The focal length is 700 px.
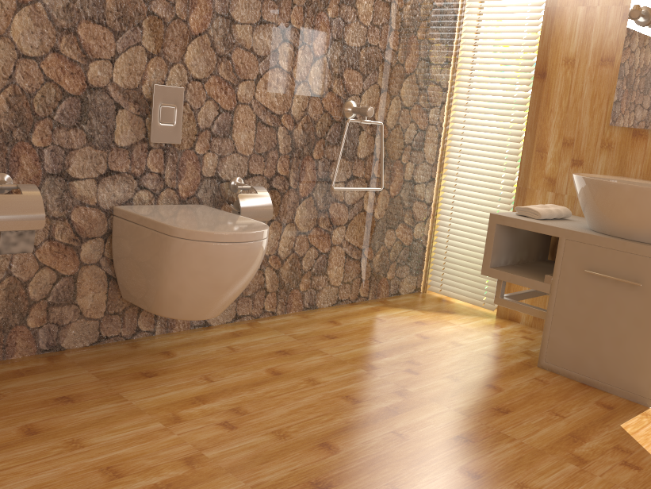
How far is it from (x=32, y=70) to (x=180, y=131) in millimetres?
543

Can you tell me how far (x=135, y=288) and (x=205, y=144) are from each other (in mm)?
606

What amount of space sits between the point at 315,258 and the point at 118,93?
1175 millimetres

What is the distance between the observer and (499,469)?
1918mm

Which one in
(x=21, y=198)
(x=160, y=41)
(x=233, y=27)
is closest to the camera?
(x=21, y=198)

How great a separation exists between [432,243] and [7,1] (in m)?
2.35

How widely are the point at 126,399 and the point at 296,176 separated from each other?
4.07 ft

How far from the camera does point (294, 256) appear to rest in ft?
10.1

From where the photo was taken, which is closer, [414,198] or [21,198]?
[21,198]

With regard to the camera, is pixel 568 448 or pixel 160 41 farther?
pixel 160 41

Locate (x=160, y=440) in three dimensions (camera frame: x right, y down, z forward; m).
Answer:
(-0.44, 0.53, 1.90)

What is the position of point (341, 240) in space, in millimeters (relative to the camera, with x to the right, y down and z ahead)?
(74, -16, 3269)

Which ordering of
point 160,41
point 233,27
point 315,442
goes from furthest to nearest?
1. point 233,27
2. point 160,41
3. point 315,442

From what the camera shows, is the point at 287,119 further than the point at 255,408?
Yes

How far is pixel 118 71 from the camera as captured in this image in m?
2.36

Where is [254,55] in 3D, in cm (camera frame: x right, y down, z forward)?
(-27, -72, 272)

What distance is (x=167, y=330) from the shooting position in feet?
8.89

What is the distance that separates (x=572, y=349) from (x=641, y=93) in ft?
3.72

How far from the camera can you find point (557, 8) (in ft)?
10.4

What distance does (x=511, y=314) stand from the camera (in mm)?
3436

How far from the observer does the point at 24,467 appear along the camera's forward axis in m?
1.71

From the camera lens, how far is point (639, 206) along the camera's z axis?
246 centimetres

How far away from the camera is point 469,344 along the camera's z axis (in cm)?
299
